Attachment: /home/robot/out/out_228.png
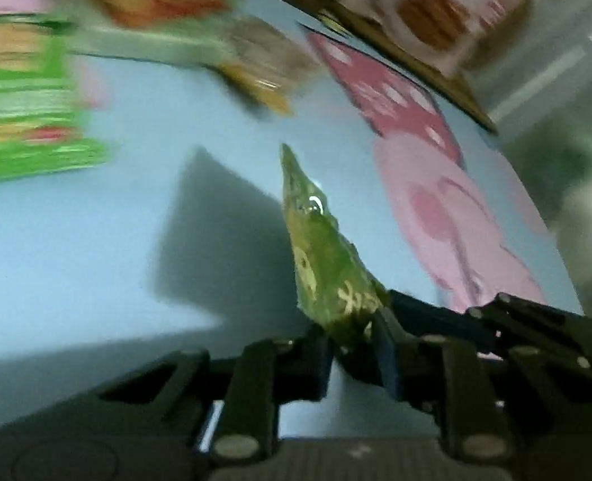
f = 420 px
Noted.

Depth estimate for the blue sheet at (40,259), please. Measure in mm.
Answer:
108 millimetres
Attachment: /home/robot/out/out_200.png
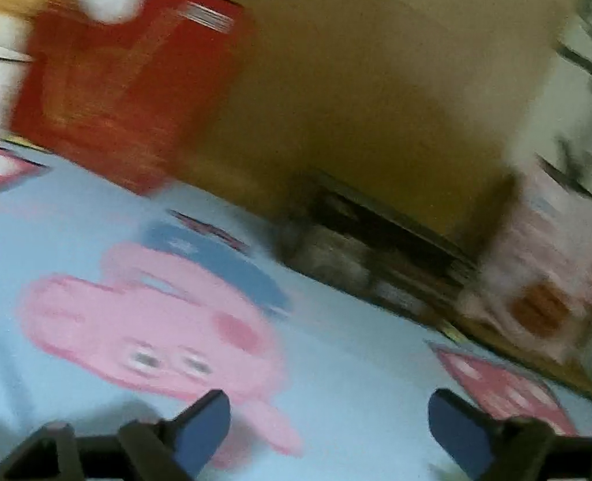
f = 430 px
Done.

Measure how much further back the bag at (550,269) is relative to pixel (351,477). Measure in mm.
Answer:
308 millimetres
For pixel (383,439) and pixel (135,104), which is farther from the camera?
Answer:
pixel (135,104)
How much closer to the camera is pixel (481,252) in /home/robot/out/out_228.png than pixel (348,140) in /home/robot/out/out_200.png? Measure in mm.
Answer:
203 millimetres
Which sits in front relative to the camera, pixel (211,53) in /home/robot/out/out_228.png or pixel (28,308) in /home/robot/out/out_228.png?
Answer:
pixel (28,308) in /home/robot/out/out_228.png
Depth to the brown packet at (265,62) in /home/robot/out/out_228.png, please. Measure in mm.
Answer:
213 millimetres
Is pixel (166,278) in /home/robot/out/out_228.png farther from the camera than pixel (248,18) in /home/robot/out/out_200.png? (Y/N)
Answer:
N
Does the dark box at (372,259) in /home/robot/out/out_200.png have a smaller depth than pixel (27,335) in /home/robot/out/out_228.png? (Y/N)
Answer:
N
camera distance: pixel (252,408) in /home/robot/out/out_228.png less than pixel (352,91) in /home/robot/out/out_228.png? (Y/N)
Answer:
Y
